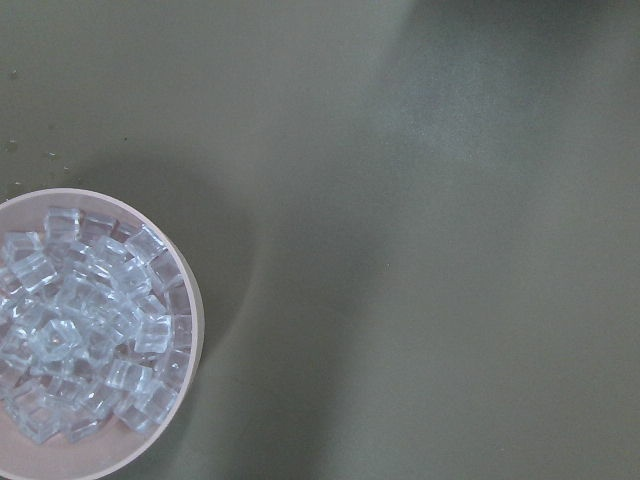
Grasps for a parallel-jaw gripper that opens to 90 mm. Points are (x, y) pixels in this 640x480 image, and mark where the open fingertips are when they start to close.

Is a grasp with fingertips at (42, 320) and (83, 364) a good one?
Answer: Yes

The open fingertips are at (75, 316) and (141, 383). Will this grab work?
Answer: No

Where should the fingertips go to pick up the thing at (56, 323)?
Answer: [[38, 323], [84, 366]]

